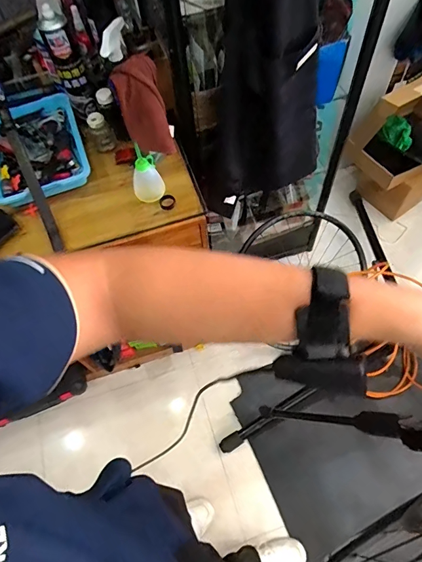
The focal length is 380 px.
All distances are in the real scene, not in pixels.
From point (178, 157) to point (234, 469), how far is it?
1.052m

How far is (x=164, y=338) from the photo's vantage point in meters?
0.288

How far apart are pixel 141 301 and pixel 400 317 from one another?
179 mm

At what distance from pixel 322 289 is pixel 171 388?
136.1 cm

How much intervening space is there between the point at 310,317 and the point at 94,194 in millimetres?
778

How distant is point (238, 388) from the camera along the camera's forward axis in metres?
1.434

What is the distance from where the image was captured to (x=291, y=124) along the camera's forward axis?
3.421 ft

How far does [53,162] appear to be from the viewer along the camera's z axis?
94.4 centimetres

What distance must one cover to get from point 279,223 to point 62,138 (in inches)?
33.58

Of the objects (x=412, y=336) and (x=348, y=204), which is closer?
(x=412, y=336)

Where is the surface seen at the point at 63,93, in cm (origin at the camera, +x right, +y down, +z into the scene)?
(-39.7, -50.4, 102.1)

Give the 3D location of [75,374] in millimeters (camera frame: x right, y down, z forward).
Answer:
(-453, 315, 1273)

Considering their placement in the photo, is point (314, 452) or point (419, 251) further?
point (419, 251)

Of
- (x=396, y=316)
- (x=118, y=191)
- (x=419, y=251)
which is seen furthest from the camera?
(x=419, y=251)

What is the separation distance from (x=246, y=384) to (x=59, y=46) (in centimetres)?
118.0

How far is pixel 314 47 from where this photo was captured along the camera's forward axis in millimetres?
847

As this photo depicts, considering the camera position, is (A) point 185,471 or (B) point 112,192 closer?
(B) point 112,192

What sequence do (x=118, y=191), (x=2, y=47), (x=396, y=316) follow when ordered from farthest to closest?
(x=2, y=47) → (x=118, y=191) → (x=396, y=316)

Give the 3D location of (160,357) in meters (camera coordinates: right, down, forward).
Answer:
(-0.203, 0.309, 1.540)

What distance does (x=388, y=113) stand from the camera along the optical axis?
1.477 meters

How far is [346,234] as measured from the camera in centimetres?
149.9

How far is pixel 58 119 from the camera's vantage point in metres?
1.060

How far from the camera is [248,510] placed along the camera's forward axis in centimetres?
127.0
